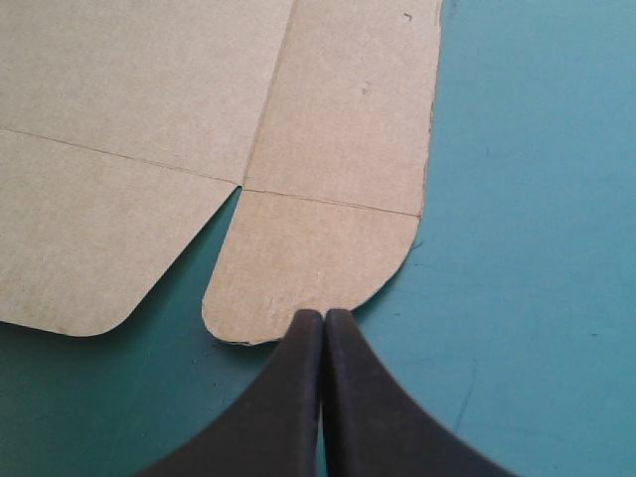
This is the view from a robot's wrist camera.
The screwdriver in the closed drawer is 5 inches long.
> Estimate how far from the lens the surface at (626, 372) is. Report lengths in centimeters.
21.8 centimeters
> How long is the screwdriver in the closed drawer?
The screwdriver is 5 inches long.
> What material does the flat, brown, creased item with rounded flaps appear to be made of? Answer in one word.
Cardboard
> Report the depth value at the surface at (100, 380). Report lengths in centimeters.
22.0 centimeters
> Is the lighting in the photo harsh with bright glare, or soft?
The lighting is soft, with no harsh glare.
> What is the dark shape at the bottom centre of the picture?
It appears to be the dark, pointed tip of the gripper.
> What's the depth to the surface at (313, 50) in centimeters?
31.0 centimeters
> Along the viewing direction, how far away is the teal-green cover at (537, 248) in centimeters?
24.6 centimeters
